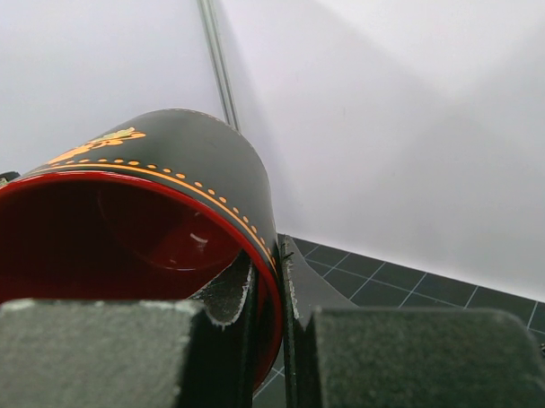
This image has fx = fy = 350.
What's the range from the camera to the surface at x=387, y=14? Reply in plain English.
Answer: 67.3 cm.
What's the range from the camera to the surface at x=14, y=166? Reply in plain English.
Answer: Maybe 70.9 cm.
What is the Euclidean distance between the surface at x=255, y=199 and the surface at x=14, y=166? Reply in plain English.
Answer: It's about 77.8 cm.
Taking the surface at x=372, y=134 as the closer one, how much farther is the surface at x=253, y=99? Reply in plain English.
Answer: Just about 20.4 cm.
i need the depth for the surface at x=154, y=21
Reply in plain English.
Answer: It's roughly 86.7 cm from the lens.
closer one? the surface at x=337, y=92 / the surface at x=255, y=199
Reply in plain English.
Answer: The surface at x=255, y=199 is nearer.
